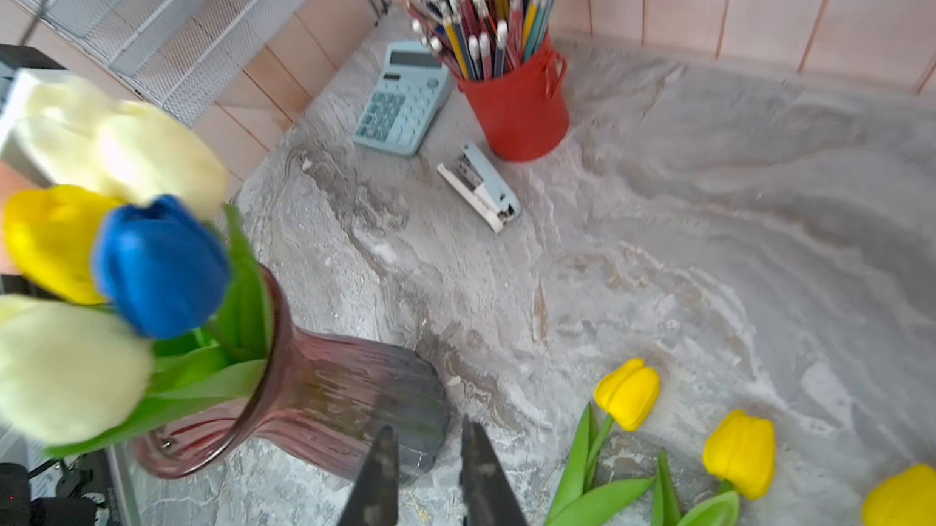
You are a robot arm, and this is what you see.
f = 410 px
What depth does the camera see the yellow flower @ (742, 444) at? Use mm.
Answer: 242
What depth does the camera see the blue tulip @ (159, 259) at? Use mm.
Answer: 112
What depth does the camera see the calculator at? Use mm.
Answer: 556
